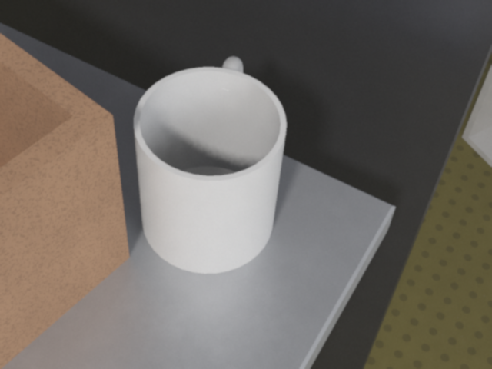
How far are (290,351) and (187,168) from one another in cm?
13.4

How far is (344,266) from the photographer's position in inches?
17.96

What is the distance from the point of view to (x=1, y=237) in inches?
13.48

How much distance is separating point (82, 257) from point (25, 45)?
0.688 ft

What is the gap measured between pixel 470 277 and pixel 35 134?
126.5 centimetres

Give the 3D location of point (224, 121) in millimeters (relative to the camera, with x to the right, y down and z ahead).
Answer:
(-13, -36, 457)

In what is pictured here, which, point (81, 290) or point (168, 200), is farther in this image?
point (81, 290)

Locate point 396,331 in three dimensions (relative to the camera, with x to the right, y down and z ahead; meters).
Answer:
(0.275, 0.269, 1.446)

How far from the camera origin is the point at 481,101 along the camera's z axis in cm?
164.4

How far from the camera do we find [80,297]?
43.2 cm

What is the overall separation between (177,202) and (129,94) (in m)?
0.15

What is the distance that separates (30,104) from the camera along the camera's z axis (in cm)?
38.1

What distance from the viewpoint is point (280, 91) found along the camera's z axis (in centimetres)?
60.1

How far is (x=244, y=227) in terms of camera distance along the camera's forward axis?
422mm

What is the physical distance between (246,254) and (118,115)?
0.14 meters

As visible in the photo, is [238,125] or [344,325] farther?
[344,325]

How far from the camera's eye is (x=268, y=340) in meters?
0.42

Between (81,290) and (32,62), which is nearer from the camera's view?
(32,62)

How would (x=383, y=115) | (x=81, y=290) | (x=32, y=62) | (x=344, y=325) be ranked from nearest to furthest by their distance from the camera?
1. (x=32, y=62)
2. (x=81, y=290)
3. (x=383, y=115)
4. (x=344, y=325)

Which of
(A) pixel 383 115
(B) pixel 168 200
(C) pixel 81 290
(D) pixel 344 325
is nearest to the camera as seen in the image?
(B) pixel 168 200

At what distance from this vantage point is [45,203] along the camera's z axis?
0.35 m

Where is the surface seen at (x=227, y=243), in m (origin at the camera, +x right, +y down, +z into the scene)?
(-0.010, 0.032, 0.427)

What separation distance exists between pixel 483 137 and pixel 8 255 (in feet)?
4.98
